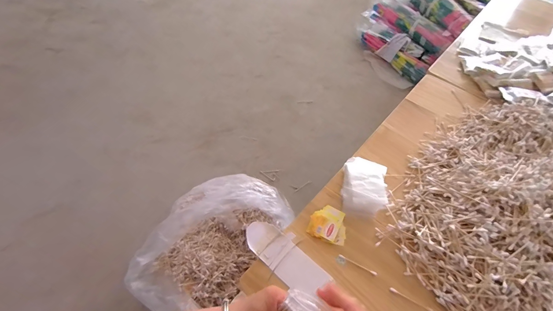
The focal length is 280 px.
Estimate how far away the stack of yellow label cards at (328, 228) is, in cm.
51.7
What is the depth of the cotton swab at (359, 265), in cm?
47.9
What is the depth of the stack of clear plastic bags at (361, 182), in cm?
54.7
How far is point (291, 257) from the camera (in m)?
0.482
